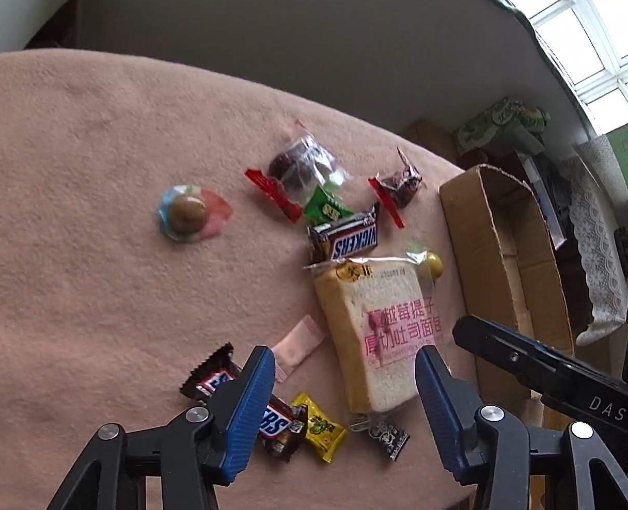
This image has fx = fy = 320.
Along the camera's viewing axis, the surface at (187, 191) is 0.192 metres out.
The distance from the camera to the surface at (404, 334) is 0.208 metres.
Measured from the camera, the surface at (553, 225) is 0.799 metres away.
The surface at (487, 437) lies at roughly 0.062 metres from the camera.
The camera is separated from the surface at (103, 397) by 0.137 metres.
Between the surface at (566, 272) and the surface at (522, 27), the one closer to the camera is the surface at (522, 27).
